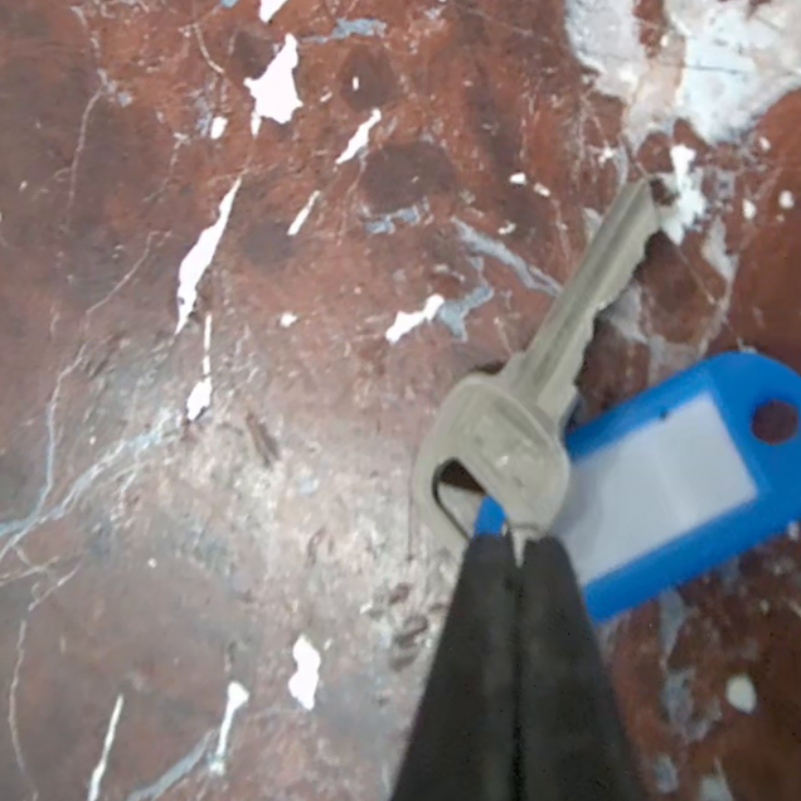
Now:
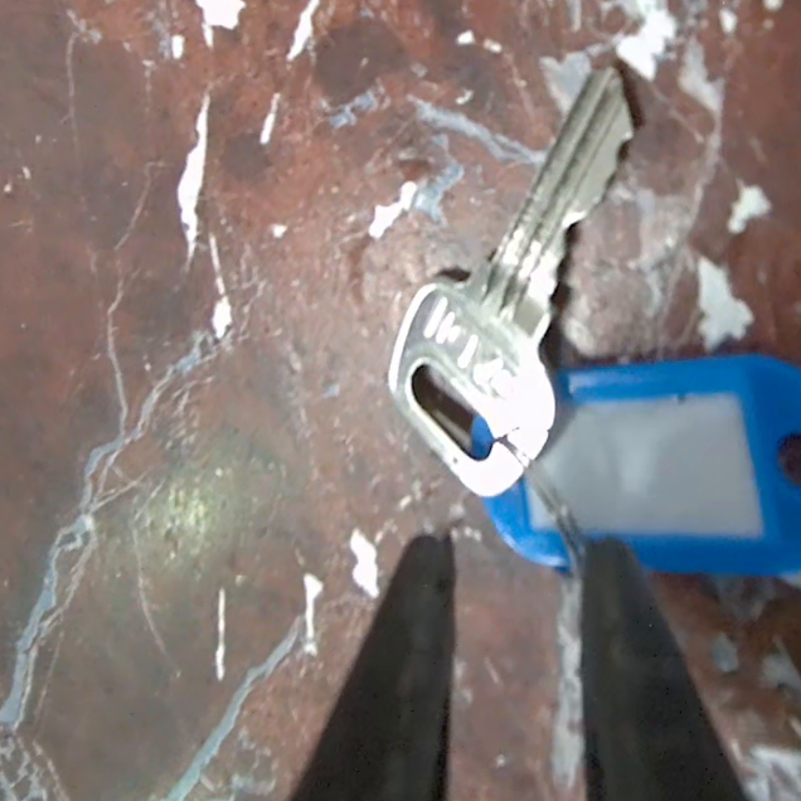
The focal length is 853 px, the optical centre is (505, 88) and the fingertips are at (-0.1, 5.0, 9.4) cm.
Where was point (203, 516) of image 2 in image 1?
[118, 611]
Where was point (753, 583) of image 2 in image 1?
[702, 705]
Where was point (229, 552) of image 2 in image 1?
[142, 653]
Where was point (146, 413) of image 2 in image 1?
[77, 490]
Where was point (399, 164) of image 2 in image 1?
[431, 276]
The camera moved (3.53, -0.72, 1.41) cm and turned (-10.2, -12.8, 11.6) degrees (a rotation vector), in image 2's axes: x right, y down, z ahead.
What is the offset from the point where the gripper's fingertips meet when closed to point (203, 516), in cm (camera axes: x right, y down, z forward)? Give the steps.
Match in image 1: (118, 611)
Lens distortion: small
With the camera's turn undone = (118, 611) rotated by (10.2, 12.8, -11.6) degrees = (433, 437)
Shift in x = 433 - 203 = 230 px
Pixels from centre = 433 - 505 = -72 px
Depth = (focal length · move right - pixels from centre · move ahead) / shift = (853 · 3.53 - (-72) · 1.41) / 230 = (3011.09 - (-101.52)) / 230 = 3112.61 / 230 = 13.5 cm
Right of the camera ≈ -4.8 cm
Down from the camera ≈ 6.3 cm
From the fingertips = (right, down, depth) - fingertips = (-4.8, 6.3, 13.5) - (-0.1, 5.0, 9.4) = (-4.7, 1.3, 4.1) cm
Between the fingers? no
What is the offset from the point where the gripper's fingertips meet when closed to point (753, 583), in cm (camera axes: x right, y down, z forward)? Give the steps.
Match in image 1: (702, 705)
Lens distortion: small
With the camera's turn undone = (702, 705) rotated by (10.2, 12.8, -11.6) degrees = (992, 474)
Shift in x = 992 - 753 = 239 px
Pixels from centre = 992 - 505 = 487 px
Depth = (focal length · move right - pixels from centre · move ahead) / shift = (853 · 3.53 - 487 · 1.41) / 239 = (3011.09 - 686.67) / 239 = 2324.42 / 239 = 9.7 cm
Right of the camera ≈ 2.8 cm
Down from the camera ≈ 5.3 cm
From the fingertips = (right, down, depth) - fingertips = (2.8, 5.3, 9.7) - (-0.1, 5.0, 9.4) = (2.9, 0.3, 0.3) cm
Between the fingers? maybe
